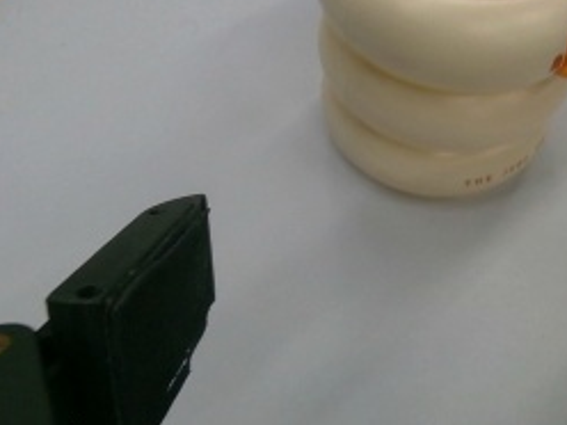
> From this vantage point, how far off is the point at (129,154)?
9.6 inches.
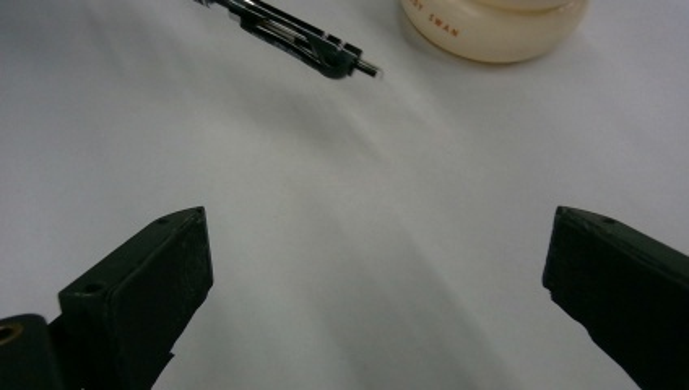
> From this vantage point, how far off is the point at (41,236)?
5.7 inches.
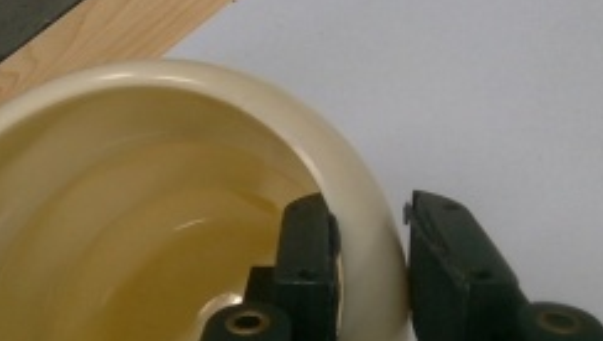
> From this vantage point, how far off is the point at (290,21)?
10.2 inches.
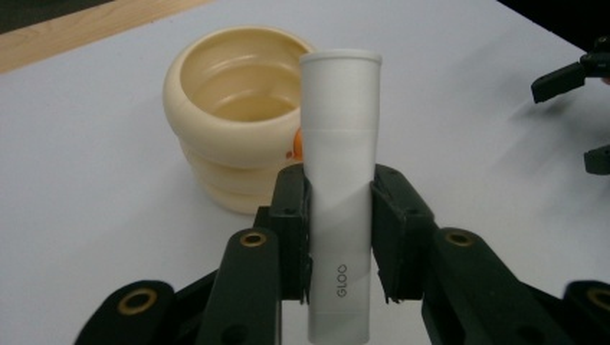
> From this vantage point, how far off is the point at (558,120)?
12.4 inches.
